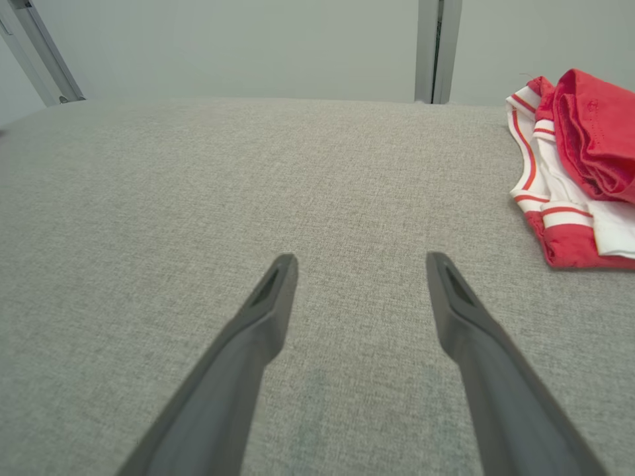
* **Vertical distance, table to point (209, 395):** 8 cm
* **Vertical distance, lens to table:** 14 cm
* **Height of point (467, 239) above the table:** 0 cm
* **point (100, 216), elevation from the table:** 0 cm
